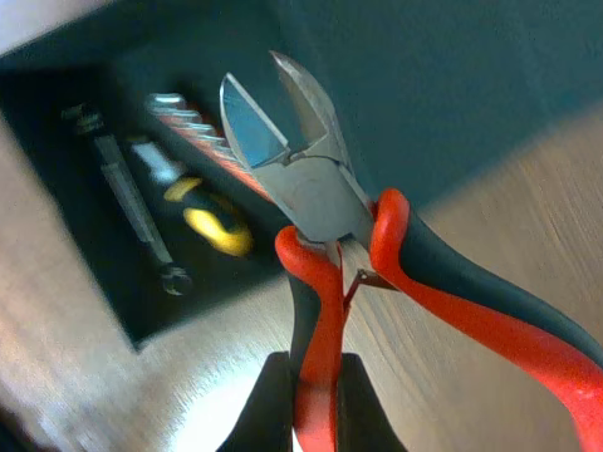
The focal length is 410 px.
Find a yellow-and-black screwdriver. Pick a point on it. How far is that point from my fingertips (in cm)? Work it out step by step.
Where the fingertips would meet: pixel (313, 374), depth ≈ 9.5 cm
Yellow-and-black screwdriver: pixel (210, 214), depth ≈ 30.9 cm
Forward = object depth - fingertip depth = 30.9 - 9.5 = 21.4 cm
Right of the fingertips ≈ -7.8 cm
Down from the fingertips ≈ -4.3 cm
Total distance = √(forward² + right² + down²) = √(21.4² + (-7.8)² + (-4.3)²) = 23.2 cm
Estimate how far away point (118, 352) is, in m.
0.354
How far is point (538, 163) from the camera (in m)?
0.339
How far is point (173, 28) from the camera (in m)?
0.308
